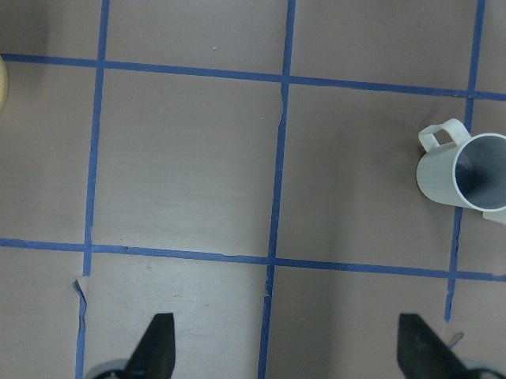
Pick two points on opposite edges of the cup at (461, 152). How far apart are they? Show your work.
Physical size ≈ 9.1 cm
Edge pixels: (461, 122), (461, 206)
Size in pixels = 206 − 122 = 84 px
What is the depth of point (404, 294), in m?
0.486
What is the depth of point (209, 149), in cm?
47.9
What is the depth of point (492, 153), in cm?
41.9
